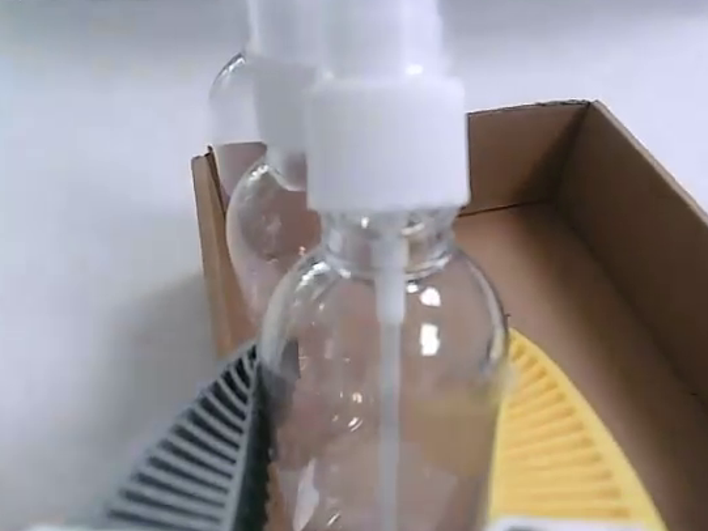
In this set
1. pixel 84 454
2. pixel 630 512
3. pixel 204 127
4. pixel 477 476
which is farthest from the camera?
pixel 204 127

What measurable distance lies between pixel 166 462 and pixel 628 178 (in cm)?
23.6

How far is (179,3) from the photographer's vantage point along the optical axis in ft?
1.618

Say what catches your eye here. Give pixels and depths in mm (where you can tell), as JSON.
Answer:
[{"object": "clear bottle", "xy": [380, 332]}, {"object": "box floor", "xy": [597, 318], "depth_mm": 269}]

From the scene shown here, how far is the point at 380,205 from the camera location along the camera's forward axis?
89 mm

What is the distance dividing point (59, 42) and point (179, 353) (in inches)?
13.11

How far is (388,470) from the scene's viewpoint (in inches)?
4.02

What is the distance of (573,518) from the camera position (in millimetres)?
79

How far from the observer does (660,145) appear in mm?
343

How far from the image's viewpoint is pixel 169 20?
1.561ft

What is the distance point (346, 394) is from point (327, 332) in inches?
0.42

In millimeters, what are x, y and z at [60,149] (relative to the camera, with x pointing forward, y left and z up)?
(358, 176, 70)

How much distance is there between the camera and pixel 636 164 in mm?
253

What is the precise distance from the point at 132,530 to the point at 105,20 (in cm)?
49.5

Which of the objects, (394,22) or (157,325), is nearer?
(394,22)

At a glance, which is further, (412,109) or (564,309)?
(564,309)

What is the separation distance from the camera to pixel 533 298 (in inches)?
10.93

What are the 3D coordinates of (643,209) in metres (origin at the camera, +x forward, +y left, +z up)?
(0.255, -0.125, 0.024)
